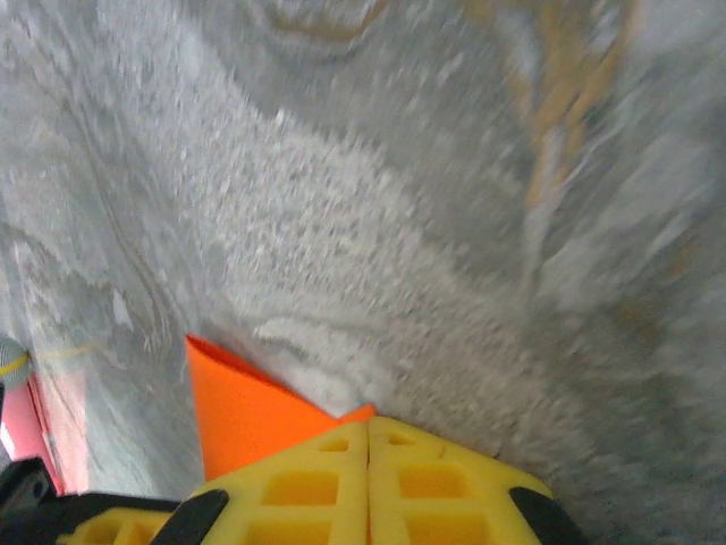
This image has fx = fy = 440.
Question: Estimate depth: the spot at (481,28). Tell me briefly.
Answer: The camera sees the spot at (481,28) at a depth of 62 millimeters.

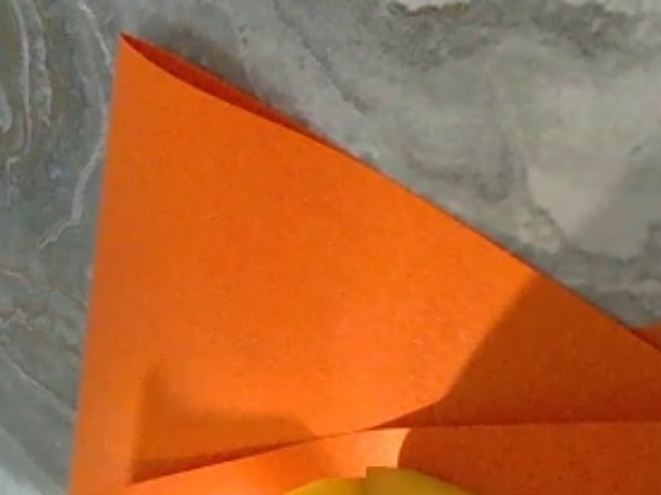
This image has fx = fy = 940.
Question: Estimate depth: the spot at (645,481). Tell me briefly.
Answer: The camera sees the spot at (645,481) at a depth of 72 millimeters.

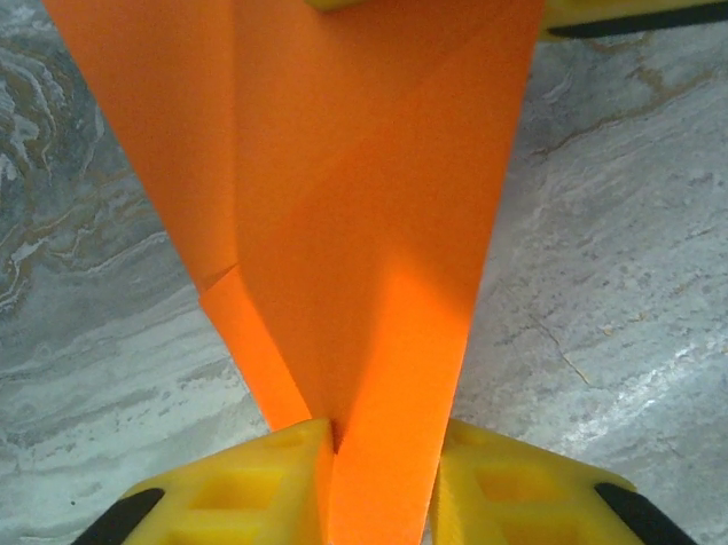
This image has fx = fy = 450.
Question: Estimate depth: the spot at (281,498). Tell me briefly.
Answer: The camera sees the spot at (281,498) at a depth of 62 millimeters.

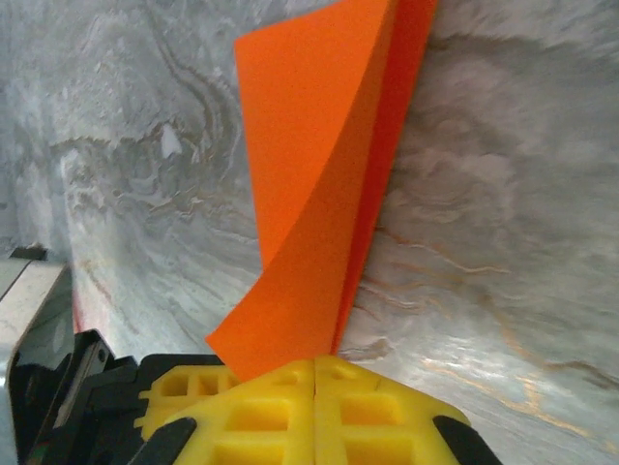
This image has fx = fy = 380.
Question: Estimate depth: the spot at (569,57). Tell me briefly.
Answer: The camera sees the spot at (569,57) at a depth of 79 millimeters.

